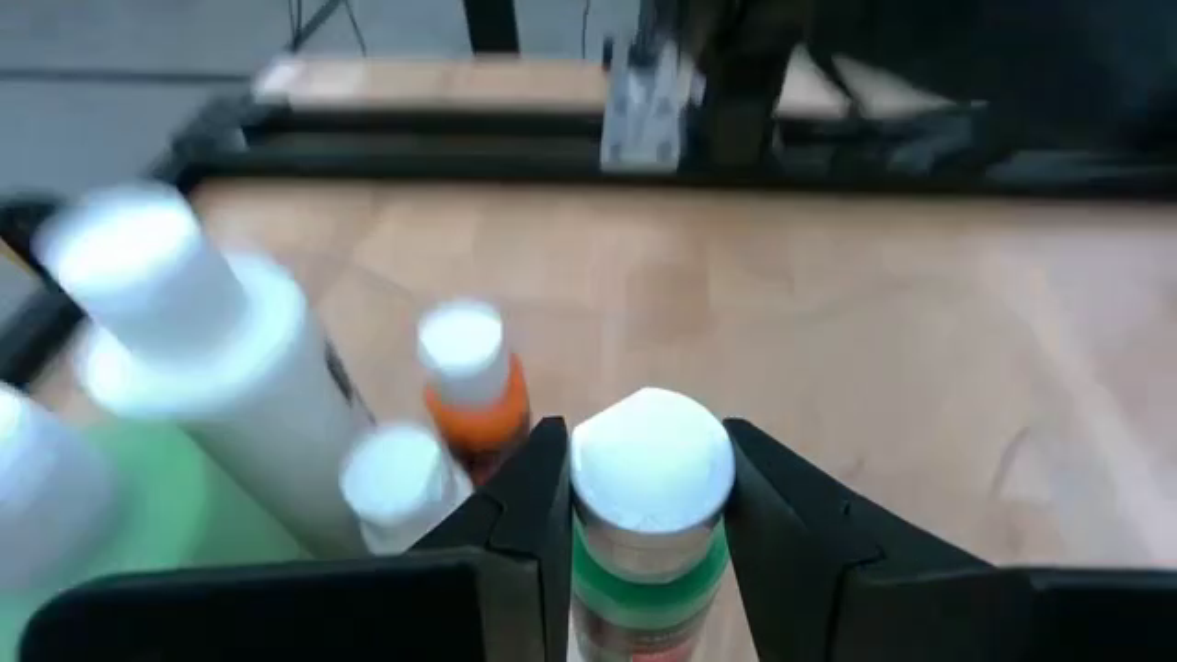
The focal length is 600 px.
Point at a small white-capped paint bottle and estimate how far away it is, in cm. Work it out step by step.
Position in the image: (401, 479)
Endpoints: (356, 515), (444, 448)
Apparent span = sqrt((444 - 356)**2 + (515 - 448)**2) = 111 px
Actual span ~ 2.7 cm
Depth = focal length * actual span / apparent span = 600 * 2.7 / 111 = 14.6 cm
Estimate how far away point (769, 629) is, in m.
0.08
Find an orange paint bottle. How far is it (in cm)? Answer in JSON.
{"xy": [475, 387], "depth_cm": 18.6}
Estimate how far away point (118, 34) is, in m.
2.63
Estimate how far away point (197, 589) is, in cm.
3.5
